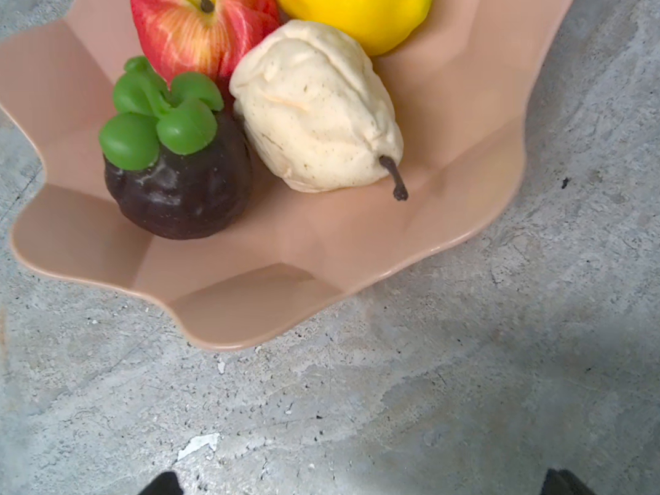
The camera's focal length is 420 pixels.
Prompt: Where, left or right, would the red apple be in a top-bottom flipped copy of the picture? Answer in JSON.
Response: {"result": "left"}

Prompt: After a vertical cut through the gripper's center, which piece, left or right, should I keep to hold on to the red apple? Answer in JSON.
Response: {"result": "left"}

